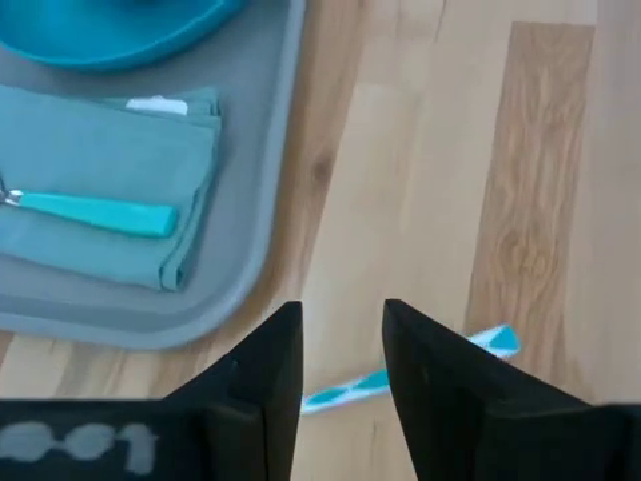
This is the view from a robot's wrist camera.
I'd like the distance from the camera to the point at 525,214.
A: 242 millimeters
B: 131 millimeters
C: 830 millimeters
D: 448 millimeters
A
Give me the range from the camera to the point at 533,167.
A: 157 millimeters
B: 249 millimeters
B
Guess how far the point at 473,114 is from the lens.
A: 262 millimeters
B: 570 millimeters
A
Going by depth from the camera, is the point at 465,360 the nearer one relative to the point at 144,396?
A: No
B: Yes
B
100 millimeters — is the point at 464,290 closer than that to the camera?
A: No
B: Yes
A
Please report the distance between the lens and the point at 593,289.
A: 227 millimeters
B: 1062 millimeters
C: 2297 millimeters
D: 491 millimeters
A
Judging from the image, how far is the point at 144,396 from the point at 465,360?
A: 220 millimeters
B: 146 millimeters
A
